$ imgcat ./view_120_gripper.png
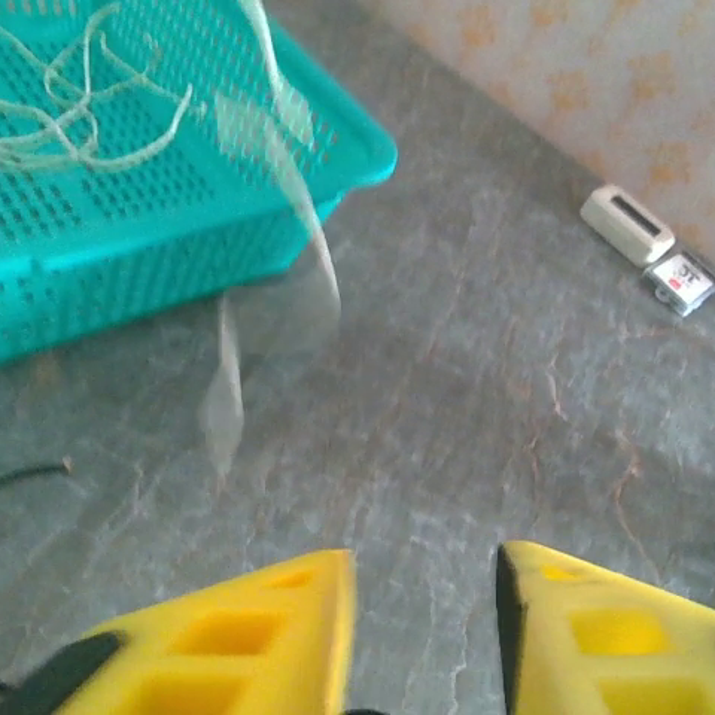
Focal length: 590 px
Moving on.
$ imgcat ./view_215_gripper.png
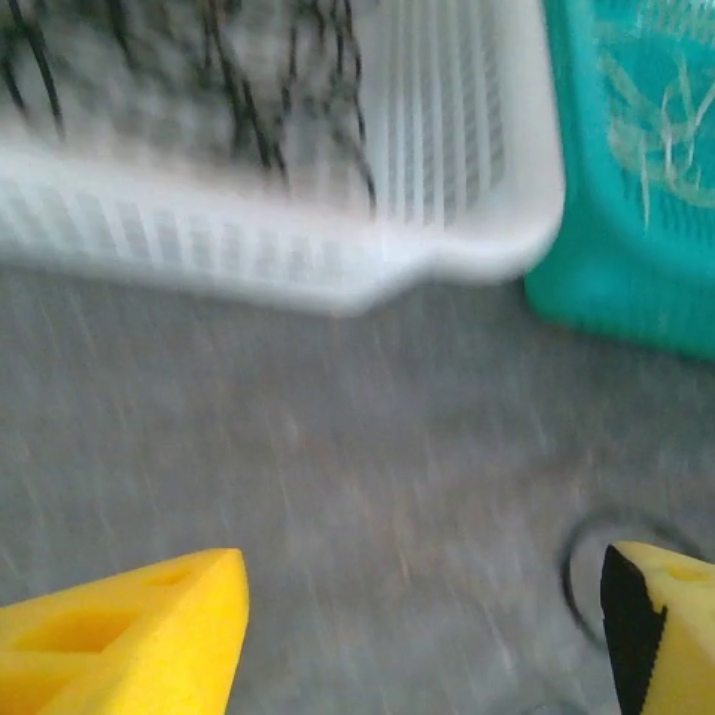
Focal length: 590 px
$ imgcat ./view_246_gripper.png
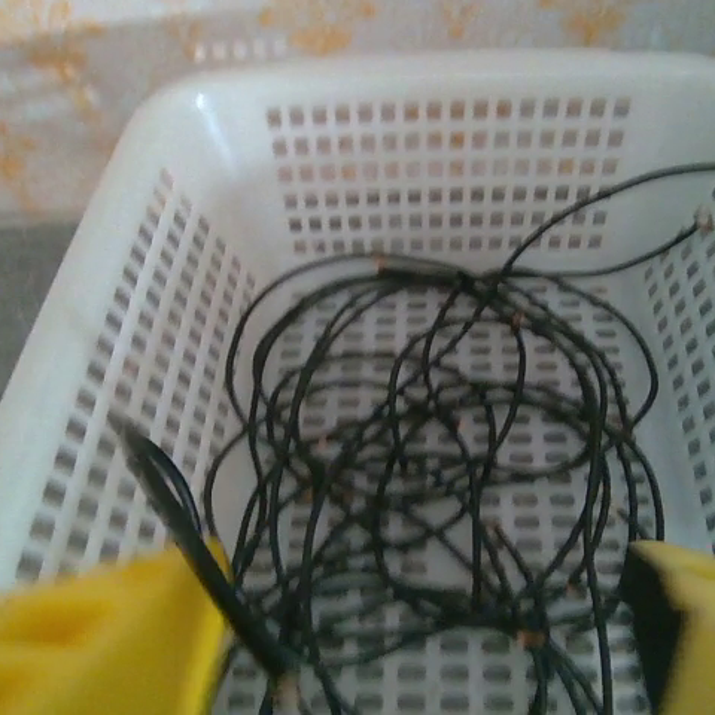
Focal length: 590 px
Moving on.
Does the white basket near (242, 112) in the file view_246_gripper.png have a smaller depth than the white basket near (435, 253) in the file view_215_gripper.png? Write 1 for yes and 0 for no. 0
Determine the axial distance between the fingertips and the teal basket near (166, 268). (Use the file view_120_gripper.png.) 209 mm
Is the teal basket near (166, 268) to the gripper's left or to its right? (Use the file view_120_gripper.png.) left
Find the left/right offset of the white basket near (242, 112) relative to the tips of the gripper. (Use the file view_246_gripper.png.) left: 81 mm
